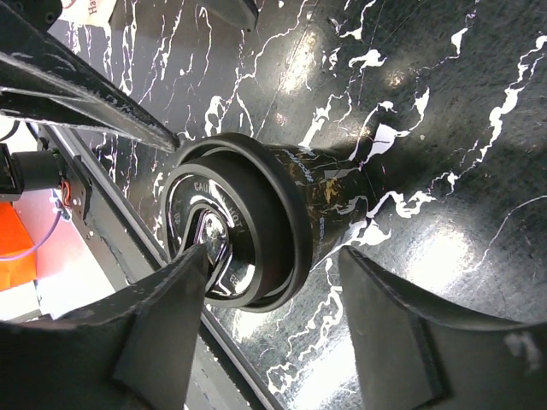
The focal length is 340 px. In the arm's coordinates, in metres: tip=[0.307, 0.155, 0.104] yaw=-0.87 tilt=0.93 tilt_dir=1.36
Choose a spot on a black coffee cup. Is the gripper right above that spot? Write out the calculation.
Black coffee cup: at (270, 208)
Going straight down, the gripper lands at: (272, 252)
Error right in the image ≈ 0.007 m
Error up in the image ≈ 0.021 m
Image right, in the arm's axes = (cos(yaw), sin(yaw)) = (cos(-0.87), sin(-0.87)) = (0.645, -0.764)
Image up, in the arm's axes = (-sin(yaw), cos(yaw)) = (0.764, 0.645)
Move = error right * image right + error up * image up = 0.007 * (0.645, -0.764) + 0.021 * (0.764, 0.645) = (0.021, 0.008) m
Target = tip + move = (0.307, 0.155) + (0.021, 0.008) = (0.328, 0.163) m
Distance to move = sqrt(0.021^2 + 0.008^2) = 0.022 m
Lined up (within 0.02 m)? 0.022 >= 0.02, so no
